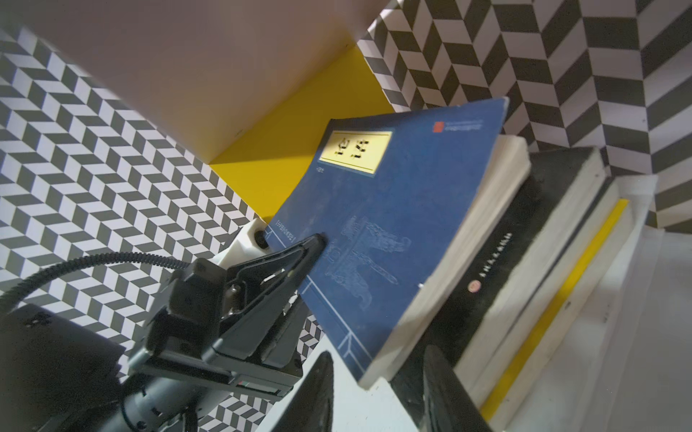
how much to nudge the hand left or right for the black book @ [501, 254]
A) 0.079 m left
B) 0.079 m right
B
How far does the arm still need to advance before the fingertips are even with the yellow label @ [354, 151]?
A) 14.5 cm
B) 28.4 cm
A
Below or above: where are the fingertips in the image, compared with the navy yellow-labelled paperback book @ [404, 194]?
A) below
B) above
A
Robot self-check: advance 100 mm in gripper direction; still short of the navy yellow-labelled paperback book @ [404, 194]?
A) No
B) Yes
A
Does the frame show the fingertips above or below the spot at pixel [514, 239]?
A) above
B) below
B
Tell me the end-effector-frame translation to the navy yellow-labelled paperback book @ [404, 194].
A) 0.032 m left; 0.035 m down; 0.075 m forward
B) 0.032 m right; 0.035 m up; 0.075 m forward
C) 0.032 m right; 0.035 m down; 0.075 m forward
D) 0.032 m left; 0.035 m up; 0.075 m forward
B
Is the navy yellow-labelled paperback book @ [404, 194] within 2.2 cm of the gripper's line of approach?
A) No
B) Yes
A
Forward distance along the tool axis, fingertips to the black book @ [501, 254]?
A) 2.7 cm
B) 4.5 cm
B
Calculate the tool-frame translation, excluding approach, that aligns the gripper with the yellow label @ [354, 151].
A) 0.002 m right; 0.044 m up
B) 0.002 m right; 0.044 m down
A
